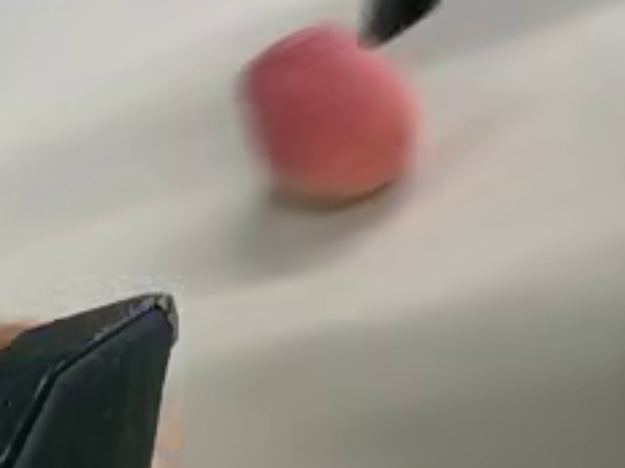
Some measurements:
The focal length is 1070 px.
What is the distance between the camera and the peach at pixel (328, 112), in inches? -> 14.5 in.
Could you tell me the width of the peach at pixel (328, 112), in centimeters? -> 5.8 cm.
